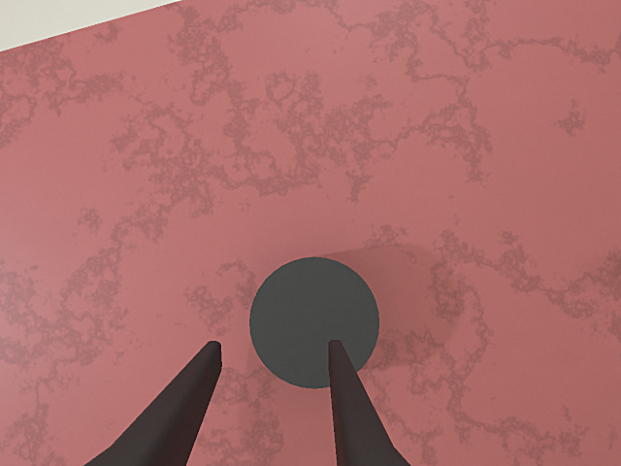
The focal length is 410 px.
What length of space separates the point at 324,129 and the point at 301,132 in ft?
0.037

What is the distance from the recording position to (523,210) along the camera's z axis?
192 millimetres

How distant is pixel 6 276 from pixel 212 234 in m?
0.098

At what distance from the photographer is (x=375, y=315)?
0.552 feet

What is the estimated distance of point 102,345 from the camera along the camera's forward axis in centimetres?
18.9

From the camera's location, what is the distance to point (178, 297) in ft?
0.623

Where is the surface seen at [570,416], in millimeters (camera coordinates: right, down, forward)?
(119, 84, 186)

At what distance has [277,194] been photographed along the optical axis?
19.2 cm

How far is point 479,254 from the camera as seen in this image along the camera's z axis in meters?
0.191

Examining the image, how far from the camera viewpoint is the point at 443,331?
0.619ft

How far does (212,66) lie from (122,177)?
6.8cm

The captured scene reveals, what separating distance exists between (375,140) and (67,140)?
0.147m

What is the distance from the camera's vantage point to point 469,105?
195mm

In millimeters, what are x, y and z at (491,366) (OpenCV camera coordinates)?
(84, 62, 188)
